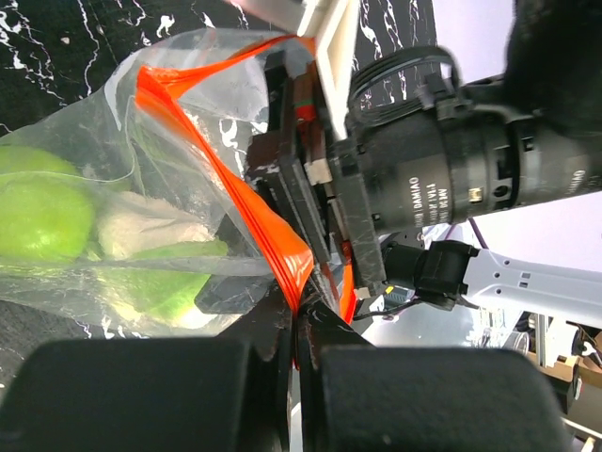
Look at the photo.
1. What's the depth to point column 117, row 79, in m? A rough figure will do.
Looks like 0.29 m.
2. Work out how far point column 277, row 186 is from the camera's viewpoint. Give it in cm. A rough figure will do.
Around 12 cm.
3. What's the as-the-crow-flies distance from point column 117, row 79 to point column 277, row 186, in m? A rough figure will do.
Approximately 0.25 m.
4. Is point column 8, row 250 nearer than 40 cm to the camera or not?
yes
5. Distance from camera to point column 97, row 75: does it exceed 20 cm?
yes
